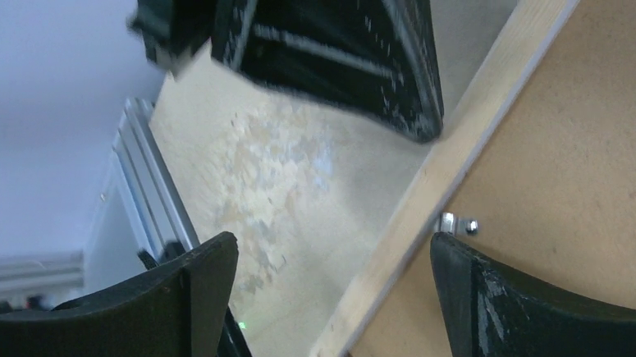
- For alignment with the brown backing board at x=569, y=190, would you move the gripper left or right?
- Should be right.
